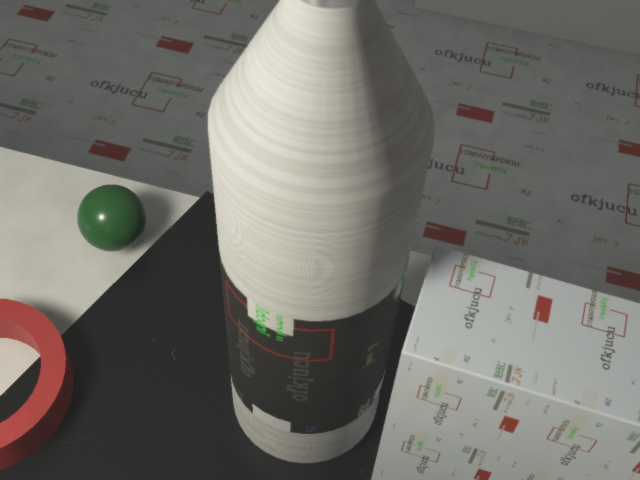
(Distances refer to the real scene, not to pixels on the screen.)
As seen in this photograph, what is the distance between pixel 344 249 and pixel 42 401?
0.242 metres

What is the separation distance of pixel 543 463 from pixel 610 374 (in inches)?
2.41

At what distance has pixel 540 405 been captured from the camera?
0.341 meters

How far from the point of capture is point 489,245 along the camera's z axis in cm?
159.4

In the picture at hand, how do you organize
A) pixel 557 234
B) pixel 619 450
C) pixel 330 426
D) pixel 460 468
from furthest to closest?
pixel 557 234, pixel 330 426, pixel 460 468, pixel 619 450

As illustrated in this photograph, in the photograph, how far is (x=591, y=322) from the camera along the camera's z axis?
0.357 m

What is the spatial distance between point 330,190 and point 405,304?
268 mm

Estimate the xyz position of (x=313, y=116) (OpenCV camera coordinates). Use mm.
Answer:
(-2, -42, 282)

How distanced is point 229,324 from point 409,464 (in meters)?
0.117

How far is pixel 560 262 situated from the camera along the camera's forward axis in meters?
1.576

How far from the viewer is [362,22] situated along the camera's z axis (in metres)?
0.272

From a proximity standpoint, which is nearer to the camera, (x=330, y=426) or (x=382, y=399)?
(x=330, y=426)

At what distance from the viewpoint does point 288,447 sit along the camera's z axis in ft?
1.526

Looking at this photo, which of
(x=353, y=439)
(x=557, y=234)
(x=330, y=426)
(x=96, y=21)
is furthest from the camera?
(x=96, y=21)

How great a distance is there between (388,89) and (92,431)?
0.989 ft

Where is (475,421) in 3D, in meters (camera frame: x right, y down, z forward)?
(0.069, 0.080, 0.369)

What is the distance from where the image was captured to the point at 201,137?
5.694 feet

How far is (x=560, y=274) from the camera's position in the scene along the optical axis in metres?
1.559

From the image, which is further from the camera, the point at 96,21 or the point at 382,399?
the point at 96,21

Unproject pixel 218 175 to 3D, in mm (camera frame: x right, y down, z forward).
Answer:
(-39, -25, 319)

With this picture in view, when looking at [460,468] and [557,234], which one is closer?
[460,468]

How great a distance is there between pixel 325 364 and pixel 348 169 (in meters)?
0.128

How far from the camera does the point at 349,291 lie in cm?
34.3
